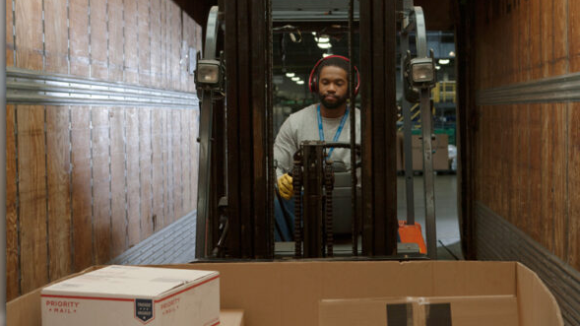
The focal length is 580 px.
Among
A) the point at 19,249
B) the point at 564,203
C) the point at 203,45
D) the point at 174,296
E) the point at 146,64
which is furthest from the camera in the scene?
the point at 203,45

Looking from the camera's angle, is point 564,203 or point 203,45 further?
point 203,45

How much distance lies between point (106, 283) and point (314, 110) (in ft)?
9.57

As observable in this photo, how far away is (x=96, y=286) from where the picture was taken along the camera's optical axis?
1.63 m

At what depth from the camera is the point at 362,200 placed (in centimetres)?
324

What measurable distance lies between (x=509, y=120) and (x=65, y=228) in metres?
3.74

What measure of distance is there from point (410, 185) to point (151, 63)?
257 cm

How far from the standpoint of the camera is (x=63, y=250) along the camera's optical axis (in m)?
3.36

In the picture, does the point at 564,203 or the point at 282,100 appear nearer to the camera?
the point at 564,203

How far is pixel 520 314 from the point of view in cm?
167

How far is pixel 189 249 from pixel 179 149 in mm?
1175

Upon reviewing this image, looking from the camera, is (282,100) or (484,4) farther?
(282,100)

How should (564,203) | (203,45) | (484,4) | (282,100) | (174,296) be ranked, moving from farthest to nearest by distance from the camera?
1. (282,100)
2. (203,45)
3. (484,4)
4. (564,203)
5. (174,296)

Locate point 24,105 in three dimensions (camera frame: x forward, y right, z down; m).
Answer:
(2.88, -1.31, -0.28)

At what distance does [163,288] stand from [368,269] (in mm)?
618

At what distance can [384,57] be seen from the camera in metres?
3.22

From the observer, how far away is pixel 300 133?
4.33 m

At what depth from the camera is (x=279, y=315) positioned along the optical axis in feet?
6.17

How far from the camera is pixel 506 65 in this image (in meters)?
5.16

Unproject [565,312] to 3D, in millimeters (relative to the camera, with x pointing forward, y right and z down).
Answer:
(3554, 1720, 933)

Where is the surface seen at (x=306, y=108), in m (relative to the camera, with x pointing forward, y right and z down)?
(4.45, 0.13, -0.42)

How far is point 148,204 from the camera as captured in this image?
201 inches

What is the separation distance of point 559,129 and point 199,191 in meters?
2.29
